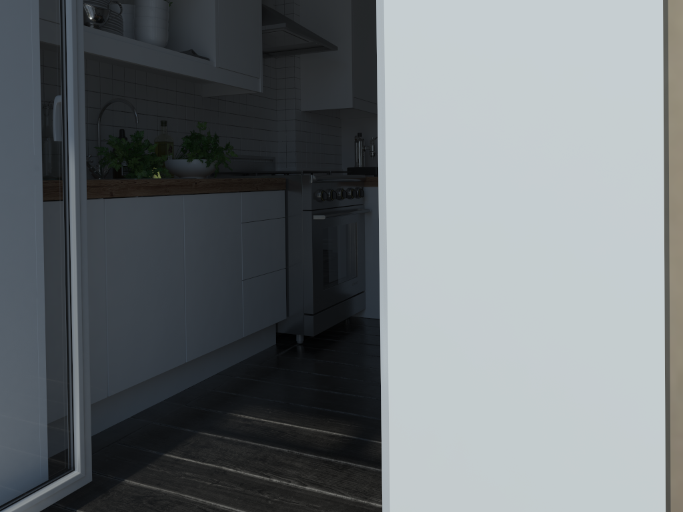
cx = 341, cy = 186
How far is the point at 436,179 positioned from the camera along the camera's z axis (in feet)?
1.42

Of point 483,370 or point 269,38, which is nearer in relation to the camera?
point 483,370

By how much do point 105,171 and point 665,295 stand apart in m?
2.51

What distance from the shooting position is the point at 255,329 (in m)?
2.80

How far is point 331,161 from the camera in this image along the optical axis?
14.5 feet

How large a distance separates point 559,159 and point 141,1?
2.37 m

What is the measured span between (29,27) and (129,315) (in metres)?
10.8

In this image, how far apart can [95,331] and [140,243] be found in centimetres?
34

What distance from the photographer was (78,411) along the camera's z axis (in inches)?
61.7

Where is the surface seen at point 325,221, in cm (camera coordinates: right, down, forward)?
(-8, 19, 316)

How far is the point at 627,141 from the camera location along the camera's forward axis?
38 centimetres

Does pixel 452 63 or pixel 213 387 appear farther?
pixel 213 387

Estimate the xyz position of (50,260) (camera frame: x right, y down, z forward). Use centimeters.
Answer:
(-507, 130, 1024)

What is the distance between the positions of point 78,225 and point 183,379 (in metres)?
1.11

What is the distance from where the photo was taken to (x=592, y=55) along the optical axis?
15.2 inches

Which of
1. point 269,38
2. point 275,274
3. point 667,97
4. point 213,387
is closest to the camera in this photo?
point 667,97

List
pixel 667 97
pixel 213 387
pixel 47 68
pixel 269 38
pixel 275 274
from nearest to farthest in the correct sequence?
pixel 667 97 → pixel 213 387 → pixel 275 274 → pixel 269 38 → pixel 47 68

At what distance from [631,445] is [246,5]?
2891mm

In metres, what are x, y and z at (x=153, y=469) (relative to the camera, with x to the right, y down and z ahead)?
(-0.57, 0.86, 1.78)

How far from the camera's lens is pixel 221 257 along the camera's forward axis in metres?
2.56

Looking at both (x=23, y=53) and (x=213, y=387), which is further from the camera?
(x=23, y=53)

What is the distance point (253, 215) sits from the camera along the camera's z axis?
9.18 ft

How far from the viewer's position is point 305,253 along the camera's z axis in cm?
303
